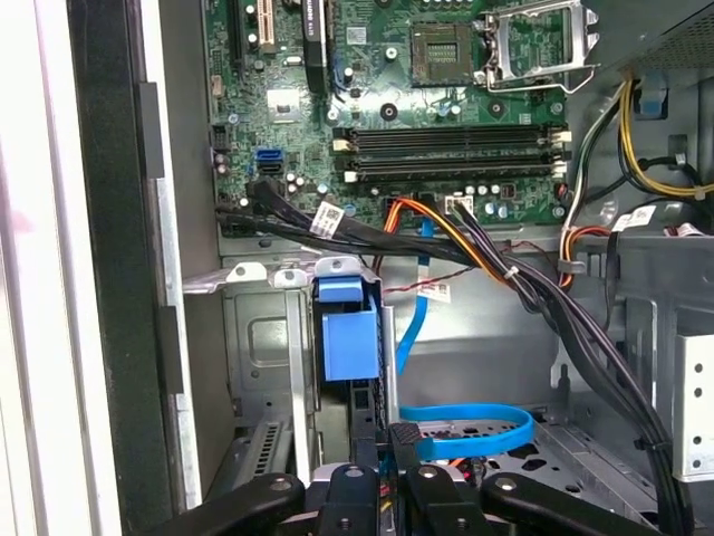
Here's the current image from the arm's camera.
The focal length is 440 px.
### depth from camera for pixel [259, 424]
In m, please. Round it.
0.32m or so.

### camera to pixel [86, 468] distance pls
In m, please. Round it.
Around 0.15m.

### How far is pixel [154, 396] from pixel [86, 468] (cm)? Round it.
Roughly 4cm in a straight line.

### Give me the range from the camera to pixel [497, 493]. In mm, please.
Approximately 105mm.

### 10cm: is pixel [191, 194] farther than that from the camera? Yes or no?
Yes.

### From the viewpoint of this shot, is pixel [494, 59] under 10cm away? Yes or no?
No.

